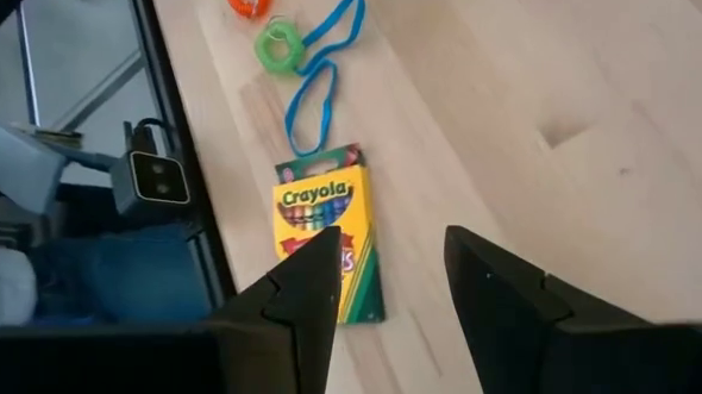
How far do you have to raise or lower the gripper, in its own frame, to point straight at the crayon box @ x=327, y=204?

5.1 cm down

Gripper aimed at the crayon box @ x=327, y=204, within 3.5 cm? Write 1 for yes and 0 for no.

0

